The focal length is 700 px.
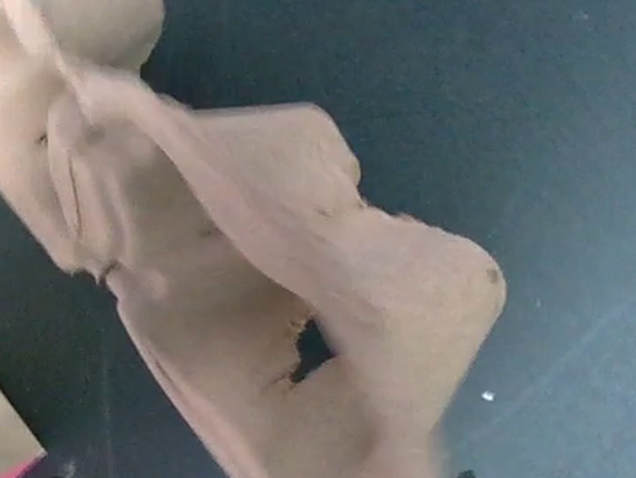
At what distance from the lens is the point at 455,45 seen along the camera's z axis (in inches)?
7.92

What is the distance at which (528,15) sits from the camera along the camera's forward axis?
0.196 m

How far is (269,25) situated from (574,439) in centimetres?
14.9

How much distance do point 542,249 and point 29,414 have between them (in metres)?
0.179

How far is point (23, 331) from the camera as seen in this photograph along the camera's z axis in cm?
23.8

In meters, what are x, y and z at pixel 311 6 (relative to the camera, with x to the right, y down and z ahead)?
(-0.002, -0.069, 0.212)

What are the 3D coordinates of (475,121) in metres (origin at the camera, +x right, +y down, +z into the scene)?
(0.043, -0.032, 0.199)

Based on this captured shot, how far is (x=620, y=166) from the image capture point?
0.621 ft

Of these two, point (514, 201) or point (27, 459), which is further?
point (27, 459)

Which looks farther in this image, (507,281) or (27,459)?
(27,459)

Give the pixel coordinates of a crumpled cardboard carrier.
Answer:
(233,253)

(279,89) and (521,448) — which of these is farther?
(279,89)

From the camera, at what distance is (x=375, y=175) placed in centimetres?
20.7

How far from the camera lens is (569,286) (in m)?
0.192

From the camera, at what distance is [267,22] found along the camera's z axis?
21.6 centimetres

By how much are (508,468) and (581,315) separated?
4.7cm

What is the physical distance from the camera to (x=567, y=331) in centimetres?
19.2

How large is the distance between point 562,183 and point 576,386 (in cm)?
5.5
